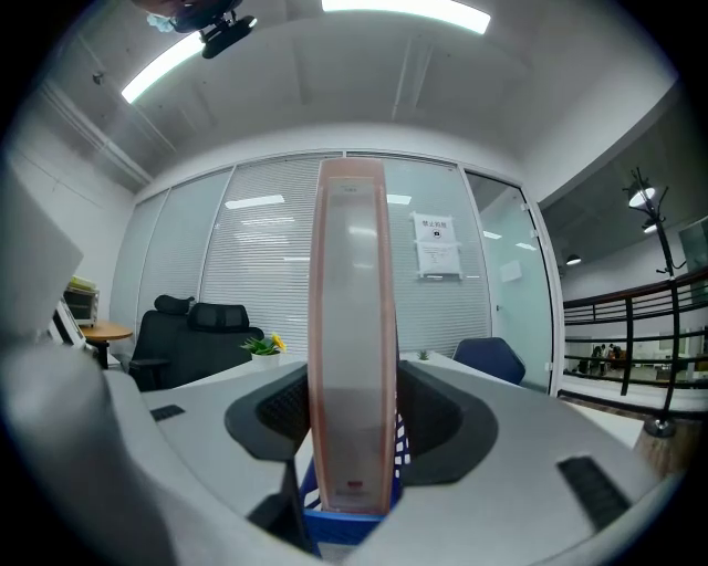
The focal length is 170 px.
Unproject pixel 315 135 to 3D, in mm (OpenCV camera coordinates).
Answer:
(-394, -1403, 1273)

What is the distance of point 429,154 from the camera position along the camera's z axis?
1.245m

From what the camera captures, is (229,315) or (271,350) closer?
(271,350)

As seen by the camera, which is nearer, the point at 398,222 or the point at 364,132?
the point at 398,222

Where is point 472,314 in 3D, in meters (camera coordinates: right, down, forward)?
(0.784, 0.224, 0.986)

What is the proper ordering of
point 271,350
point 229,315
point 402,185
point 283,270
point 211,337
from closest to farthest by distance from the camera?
point 271,350
point 211,337
point 229,315
point 283,270
point 402,185

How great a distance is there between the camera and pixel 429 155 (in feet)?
4.030

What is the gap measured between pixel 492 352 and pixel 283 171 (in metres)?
1.938

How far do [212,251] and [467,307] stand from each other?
1882 mm

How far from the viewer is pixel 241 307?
2.752ft

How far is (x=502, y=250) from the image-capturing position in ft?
3.768

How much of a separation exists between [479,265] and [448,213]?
0.453 meters

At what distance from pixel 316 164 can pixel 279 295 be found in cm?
110.3

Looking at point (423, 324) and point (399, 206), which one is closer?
point (423, 324)

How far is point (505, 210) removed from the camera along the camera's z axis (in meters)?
1.236

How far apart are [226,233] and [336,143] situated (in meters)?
1.223

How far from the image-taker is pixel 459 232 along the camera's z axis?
3.608 feet

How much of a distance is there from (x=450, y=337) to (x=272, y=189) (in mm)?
1681

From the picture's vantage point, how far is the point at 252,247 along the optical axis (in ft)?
3.415

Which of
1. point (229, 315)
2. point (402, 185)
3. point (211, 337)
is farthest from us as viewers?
point (402, 185)

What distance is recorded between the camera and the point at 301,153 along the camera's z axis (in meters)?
1.199

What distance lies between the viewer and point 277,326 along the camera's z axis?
0.946m

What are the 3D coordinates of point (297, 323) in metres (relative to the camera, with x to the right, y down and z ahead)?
(-0.361, 0.253, 0.957)
